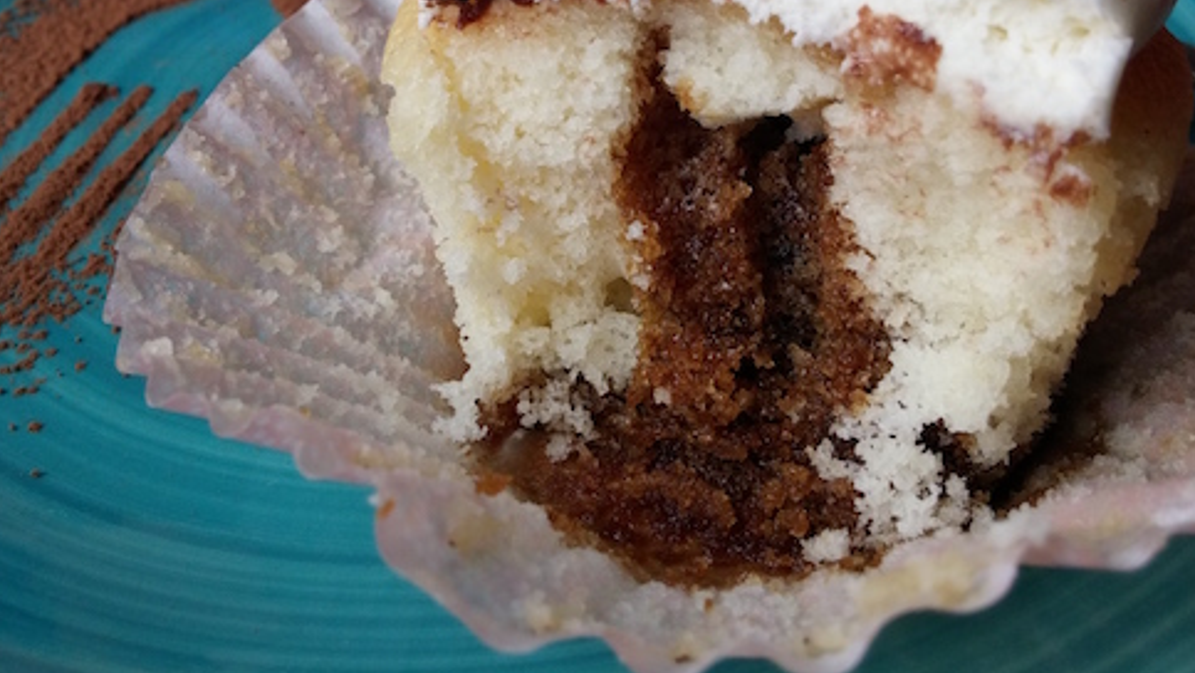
The estimated distance from the cupcake at <785, 85> to the brown coffee-soaked cake center at <716, 362> is 27 mm.
The distance from the camera to the cupcake at <785, 85> comes out to 167 mm.
